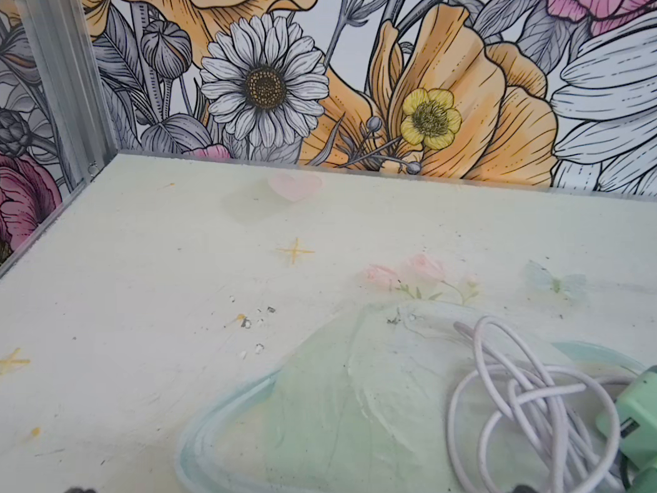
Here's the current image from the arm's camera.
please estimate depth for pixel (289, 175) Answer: About 41.7 cm.
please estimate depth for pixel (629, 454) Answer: About 21.3 cm.
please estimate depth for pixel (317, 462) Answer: About 20.3 cm.
